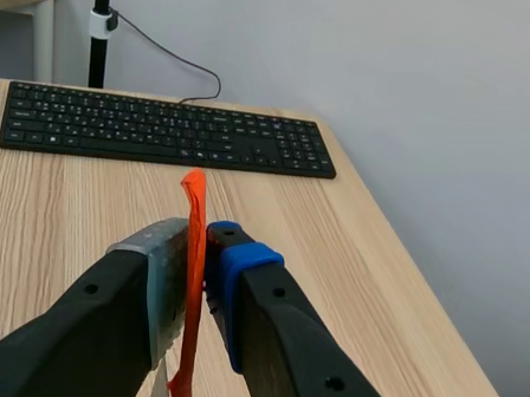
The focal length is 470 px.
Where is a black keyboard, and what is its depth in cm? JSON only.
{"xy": [45, 118], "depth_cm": 52.0}
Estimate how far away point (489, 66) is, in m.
0.597
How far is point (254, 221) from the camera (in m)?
0.524
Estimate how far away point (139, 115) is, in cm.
57.4
